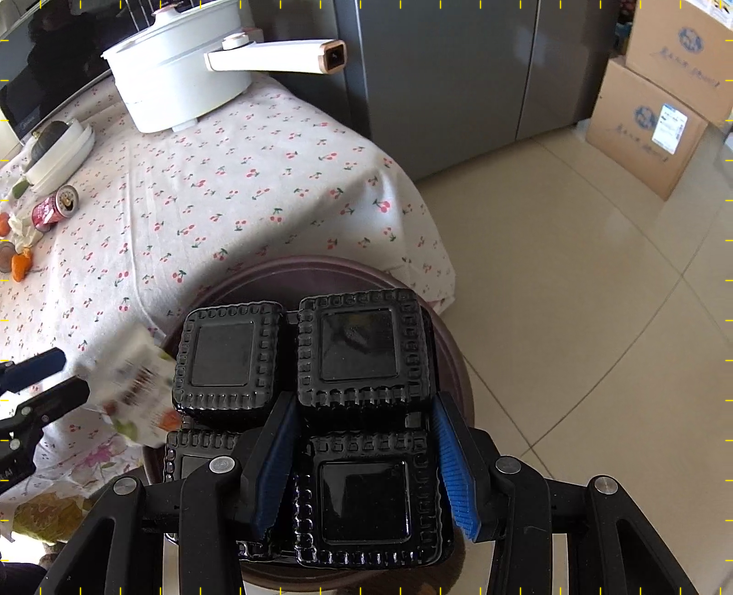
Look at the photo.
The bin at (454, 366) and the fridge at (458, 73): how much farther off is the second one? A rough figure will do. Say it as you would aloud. two hundred forty-five millimetres
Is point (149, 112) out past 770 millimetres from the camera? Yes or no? no
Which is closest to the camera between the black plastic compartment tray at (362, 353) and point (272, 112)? the black plastic compartment tray at (362, 353)
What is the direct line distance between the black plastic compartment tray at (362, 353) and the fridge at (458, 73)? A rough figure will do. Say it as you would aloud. five hundred ninety-six millimetres
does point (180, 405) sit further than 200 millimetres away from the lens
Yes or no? no
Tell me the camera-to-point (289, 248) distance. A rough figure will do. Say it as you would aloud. two hundred ninety-two millimetres
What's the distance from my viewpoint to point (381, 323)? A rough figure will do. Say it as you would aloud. one hundred twenty-one millimetres
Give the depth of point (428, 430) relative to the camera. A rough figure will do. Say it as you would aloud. one hundred four millimetres
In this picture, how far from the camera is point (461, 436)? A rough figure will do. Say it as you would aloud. eighty-five millimetres
